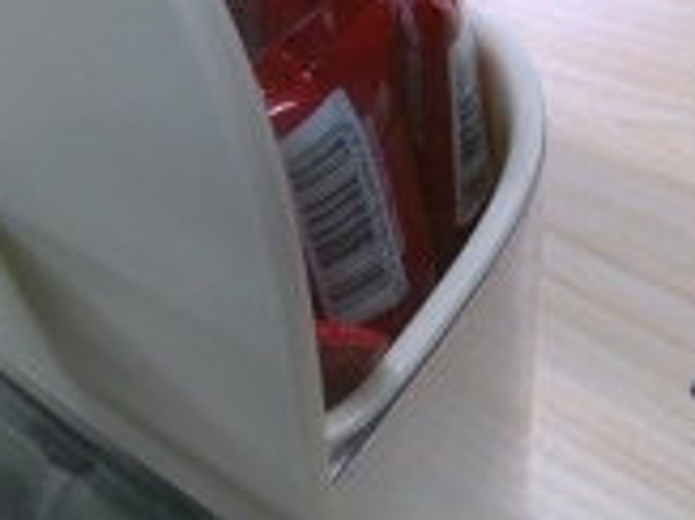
1. I want to know how far point (194, 14) is from the camera. Give it in inches. Answer in a sentence.
The scene depth at point (194, 14) is 2.3 inches.
2. Depth of point (300, 394) from the viewer, in inches? Answer in a sentence.
The camera sees point (300, 394) at a depth of 3.1 inches.
3. Determine whether point (194, 193) is located at a distance greater than 4.7 inches from the camera.
no
4. Could you estimate how much farther point (628, 176) is from the camera than point (424, 500), in inches? Answer in a sentence.
Relative to point (424, 500), point (628, 176) is further back by 6.5 inches.
